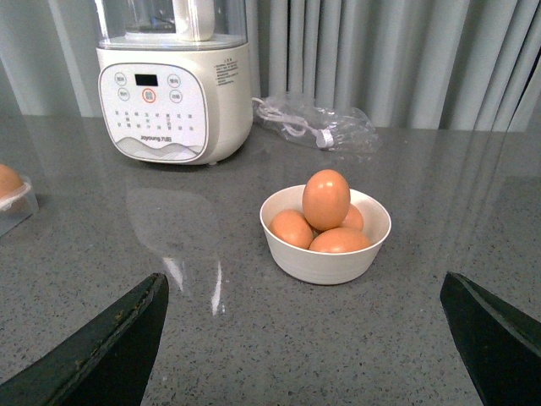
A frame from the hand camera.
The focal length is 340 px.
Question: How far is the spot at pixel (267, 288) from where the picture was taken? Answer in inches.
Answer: approximately 11.6 in

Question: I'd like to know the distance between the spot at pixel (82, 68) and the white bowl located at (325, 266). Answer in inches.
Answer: approximately 27.7 in

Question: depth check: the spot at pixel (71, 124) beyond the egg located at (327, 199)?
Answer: yes

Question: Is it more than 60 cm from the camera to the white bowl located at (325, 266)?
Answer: no

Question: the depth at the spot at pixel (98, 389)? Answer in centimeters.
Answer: approximately 6.7 cm

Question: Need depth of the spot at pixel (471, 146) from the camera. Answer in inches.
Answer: approximately 23.8 in

